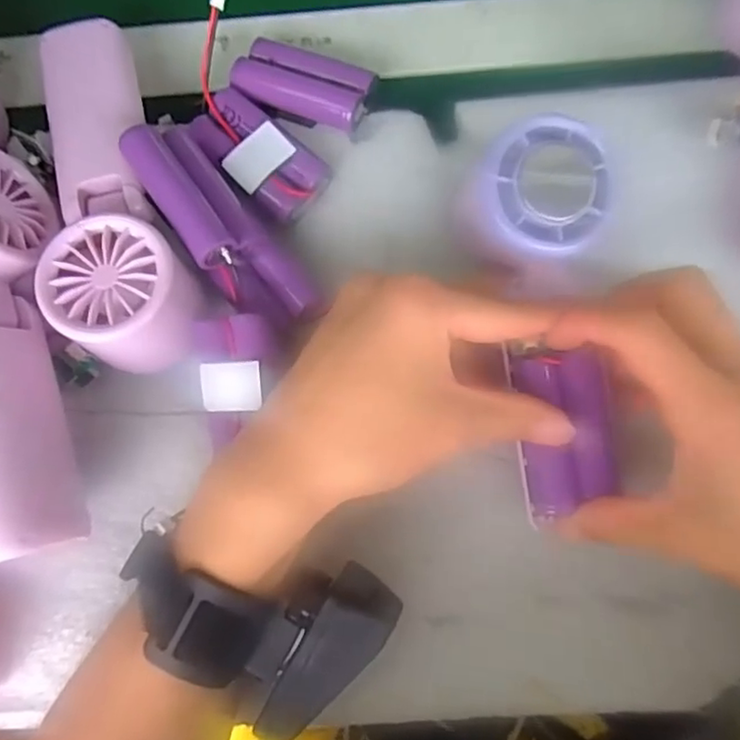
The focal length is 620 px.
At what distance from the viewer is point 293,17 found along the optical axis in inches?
12.85

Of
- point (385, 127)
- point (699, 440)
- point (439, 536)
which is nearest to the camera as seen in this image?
point (699, 440)

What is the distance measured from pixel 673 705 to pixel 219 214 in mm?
279

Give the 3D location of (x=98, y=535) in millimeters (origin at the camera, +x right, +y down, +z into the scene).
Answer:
(-124, 76, 282)

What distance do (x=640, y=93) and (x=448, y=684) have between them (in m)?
0.29

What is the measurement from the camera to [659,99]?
0.30 meters

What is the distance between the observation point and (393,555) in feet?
0.90

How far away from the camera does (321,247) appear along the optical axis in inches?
11.59

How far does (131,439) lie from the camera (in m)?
0.29

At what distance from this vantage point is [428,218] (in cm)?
30.1

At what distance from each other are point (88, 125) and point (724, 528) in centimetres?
30.6

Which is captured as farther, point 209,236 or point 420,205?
point 420,205

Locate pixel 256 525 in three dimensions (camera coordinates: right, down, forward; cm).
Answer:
(-3.8, 5.3, 21.0)

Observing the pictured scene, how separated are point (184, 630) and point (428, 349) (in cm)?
12.6

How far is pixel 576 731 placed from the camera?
33.3 cm

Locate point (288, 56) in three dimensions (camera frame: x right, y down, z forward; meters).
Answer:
(-0.040, -0.154, 0.305)

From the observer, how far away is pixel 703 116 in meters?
0.29

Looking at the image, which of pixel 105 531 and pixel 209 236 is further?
pixel 105 531

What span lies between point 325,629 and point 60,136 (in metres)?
0.24

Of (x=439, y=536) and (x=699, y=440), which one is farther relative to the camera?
(x=439, y=536)

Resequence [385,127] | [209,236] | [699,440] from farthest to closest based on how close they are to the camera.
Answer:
[385,127] > [209,236] > [699,440]

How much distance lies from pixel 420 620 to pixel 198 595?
10.8 cm

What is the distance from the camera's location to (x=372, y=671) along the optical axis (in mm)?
266
